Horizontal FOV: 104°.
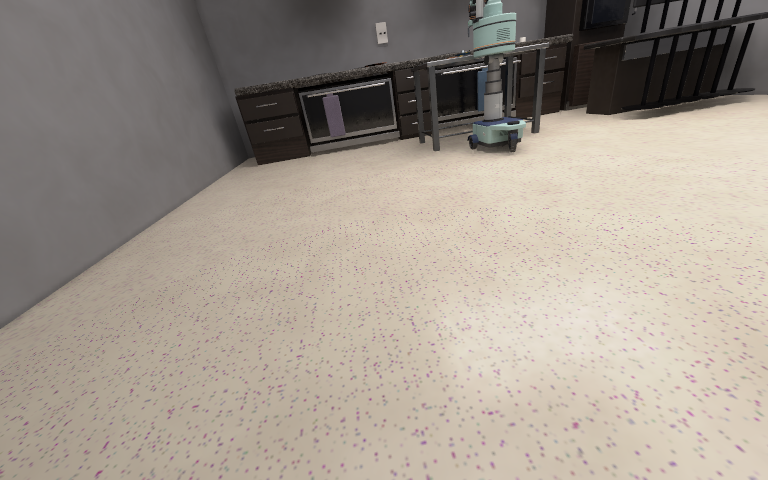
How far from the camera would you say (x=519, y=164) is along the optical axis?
228.0 cm

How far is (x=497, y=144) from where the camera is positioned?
8.929ft

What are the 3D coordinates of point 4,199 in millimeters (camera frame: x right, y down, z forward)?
(-1737, -185, 1372)

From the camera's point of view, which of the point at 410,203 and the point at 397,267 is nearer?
the point at 397,267

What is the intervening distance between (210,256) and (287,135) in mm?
2710

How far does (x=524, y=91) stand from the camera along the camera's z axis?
4.054 metres

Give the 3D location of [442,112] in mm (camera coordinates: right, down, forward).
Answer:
(785, -1712, 4025)

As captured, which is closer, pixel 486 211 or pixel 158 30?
pixel 486 211

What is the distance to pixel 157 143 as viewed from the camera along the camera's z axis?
100.70 inches

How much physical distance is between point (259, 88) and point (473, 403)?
4.069 meters

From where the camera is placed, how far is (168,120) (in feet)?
9.139

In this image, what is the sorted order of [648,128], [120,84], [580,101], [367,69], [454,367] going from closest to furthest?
[454,367] → [120,84] → [648,128] → [367,69] → [580,101]

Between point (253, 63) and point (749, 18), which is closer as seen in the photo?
point (749, 18)

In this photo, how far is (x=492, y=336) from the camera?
839 millimetres

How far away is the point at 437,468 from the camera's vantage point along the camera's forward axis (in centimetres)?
57.3

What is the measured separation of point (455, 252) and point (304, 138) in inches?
131.16

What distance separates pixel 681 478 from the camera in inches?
19.96

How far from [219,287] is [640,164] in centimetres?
249.9

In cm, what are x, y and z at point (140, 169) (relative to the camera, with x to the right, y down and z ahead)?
(-186.1, -53.9, 229.1)

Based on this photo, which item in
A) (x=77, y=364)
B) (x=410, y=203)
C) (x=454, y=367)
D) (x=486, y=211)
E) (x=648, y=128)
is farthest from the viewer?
(x=648, y=128)

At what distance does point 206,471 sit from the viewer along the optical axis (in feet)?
2.071

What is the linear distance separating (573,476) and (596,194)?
1.471 m

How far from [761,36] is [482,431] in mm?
5236
